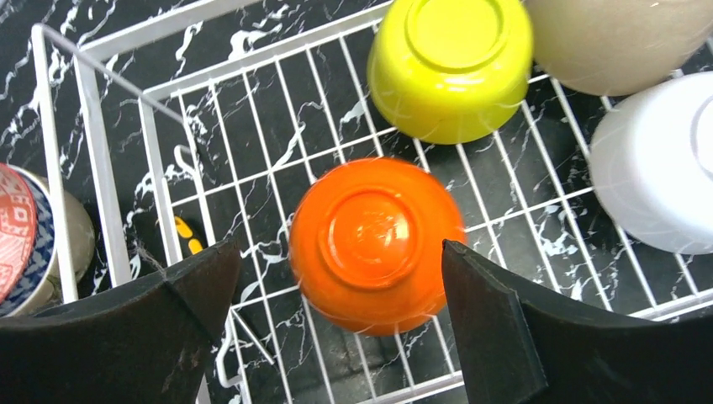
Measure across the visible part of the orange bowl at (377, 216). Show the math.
True size ≈ 10.1 cm
Edges: (349, 328), (400, 160)
Size in the image = sqrt((400 - 349)^2 + (328 - 160)^2) = 176 px
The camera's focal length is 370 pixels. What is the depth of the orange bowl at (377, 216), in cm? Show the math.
Distance from the camera = focal length * true size / size in the image = 370 * 10.1 / 176 = 21.2 cm
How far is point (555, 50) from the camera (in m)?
0.236
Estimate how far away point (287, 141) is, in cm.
31.2
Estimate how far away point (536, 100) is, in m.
0.296
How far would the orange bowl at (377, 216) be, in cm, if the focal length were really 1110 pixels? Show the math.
Distance from the camera = focal length * true size / size in the image = 1110 * 10.1 / 176 = 63.7 cm
